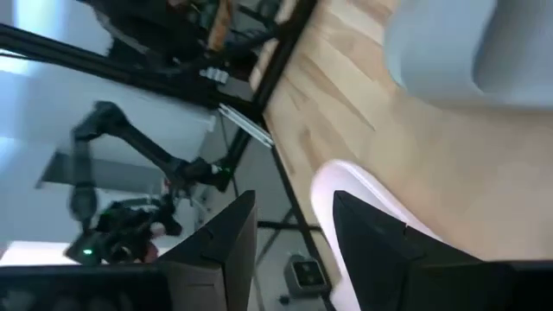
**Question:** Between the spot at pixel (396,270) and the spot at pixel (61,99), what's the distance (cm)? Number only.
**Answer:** 463.4

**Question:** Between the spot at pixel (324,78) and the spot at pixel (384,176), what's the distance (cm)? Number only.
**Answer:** 26.6

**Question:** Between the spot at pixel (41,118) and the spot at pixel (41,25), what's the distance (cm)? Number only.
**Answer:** 121.9

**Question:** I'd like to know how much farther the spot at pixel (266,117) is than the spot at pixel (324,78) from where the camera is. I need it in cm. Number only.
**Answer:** 19.0

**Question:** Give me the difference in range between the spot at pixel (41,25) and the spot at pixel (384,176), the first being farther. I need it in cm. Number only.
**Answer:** 336.7

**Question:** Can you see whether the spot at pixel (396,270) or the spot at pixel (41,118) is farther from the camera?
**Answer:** spot at pixel (41,118)

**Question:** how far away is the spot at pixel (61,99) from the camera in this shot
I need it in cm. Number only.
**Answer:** 366.1

